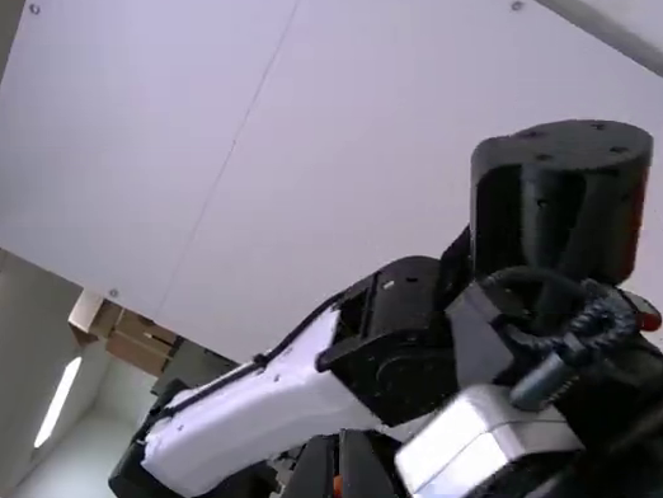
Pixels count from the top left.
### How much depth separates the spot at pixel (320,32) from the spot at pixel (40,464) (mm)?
3835 mm

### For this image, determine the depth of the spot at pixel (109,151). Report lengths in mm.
840 mm

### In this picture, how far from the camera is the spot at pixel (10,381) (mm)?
3506 mm

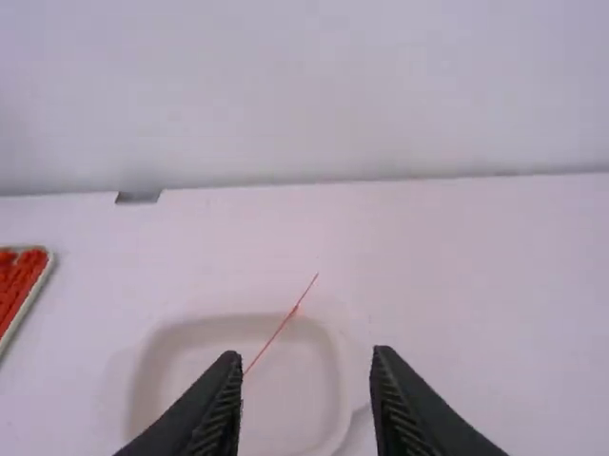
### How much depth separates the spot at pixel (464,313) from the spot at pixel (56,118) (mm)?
101 mm

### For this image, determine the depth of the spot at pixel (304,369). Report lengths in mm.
368 mm

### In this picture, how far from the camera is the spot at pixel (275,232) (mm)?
510 mm

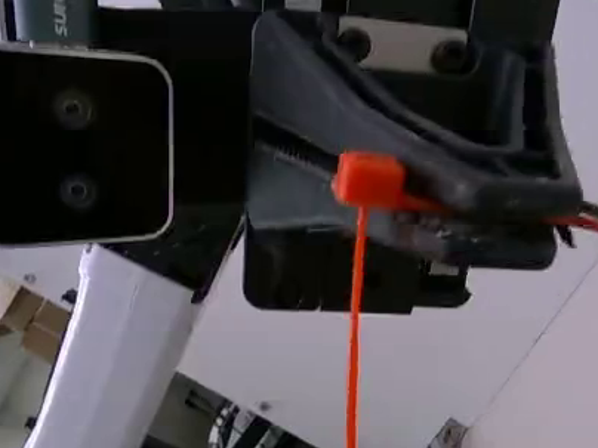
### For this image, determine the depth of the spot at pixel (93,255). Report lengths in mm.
257 mm

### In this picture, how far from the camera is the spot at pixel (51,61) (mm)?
127 mm

